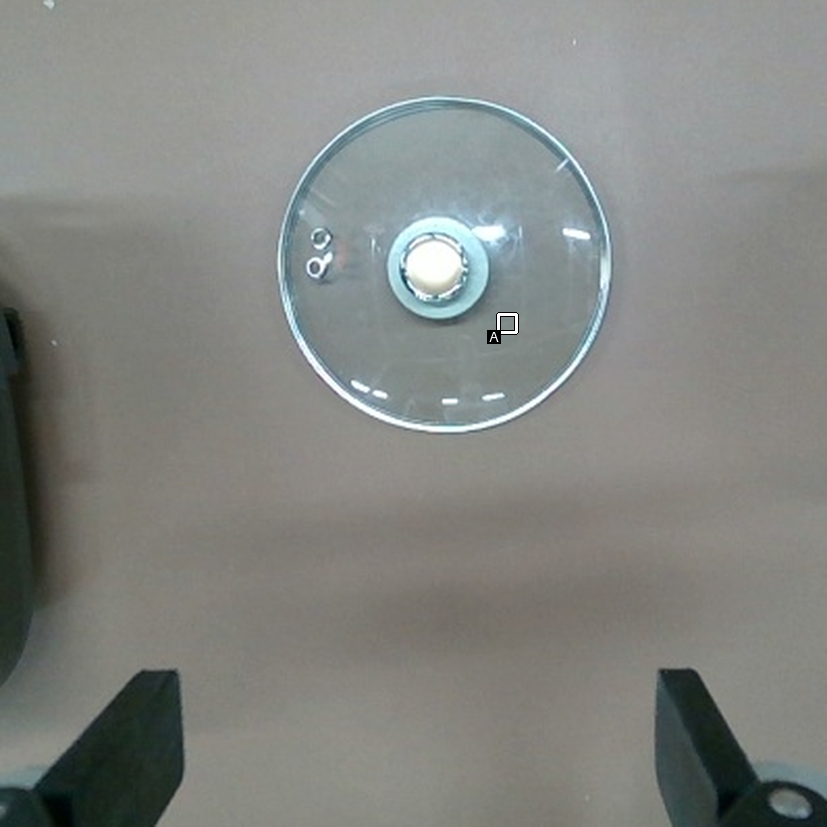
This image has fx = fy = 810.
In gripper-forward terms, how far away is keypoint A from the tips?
17.1 in
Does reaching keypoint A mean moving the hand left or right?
right
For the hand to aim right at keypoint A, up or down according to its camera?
up
